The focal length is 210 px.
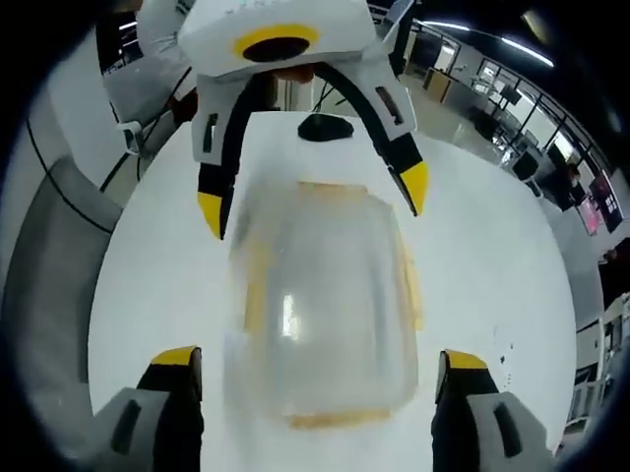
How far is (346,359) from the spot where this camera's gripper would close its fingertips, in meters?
0.072

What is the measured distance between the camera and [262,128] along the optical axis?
33.5 cm

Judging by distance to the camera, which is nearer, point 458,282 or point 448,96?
point 458,282

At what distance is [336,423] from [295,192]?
273 millimetres

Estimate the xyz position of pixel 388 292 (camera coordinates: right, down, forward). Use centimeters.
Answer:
(7.8, 4.6, 21.4)

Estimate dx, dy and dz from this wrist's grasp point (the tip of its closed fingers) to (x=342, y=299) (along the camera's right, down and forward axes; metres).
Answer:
(0.014, -0.006, 0.078)

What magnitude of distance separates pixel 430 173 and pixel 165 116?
1.416 meters

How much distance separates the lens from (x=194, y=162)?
0.279 metres

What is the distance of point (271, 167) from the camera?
0.282 m

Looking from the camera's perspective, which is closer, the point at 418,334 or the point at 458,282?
the point at 418,334

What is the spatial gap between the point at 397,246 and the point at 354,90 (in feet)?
0.627

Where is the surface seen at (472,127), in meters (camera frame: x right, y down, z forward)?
(3.054, -2.420, 2.623)

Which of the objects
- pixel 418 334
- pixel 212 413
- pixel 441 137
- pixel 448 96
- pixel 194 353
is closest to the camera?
pixel 194 353

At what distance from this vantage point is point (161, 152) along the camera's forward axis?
29.3 centimetres

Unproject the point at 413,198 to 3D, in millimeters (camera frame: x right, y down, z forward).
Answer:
(71, -39, 137)

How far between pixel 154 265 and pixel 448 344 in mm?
367

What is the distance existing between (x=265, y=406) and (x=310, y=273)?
0.144 meters

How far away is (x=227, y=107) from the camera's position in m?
0.093

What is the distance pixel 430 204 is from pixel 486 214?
0.158 m

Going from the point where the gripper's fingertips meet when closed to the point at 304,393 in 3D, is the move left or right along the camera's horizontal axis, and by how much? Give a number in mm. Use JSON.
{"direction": "left", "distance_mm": 22}

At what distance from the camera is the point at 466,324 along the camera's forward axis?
0.663 ft

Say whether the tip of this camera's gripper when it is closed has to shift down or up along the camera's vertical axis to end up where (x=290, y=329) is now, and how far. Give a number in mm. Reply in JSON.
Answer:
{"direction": "down", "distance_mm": 20}

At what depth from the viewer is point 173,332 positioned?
167 mm

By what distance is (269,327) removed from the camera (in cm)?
18.5

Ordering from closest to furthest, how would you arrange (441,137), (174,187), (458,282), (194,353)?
(194,353), (458,282), (174,187), (441,137)

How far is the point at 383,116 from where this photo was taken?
9.7 cm

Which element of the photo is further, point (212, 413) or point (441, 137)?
point (441, 137)
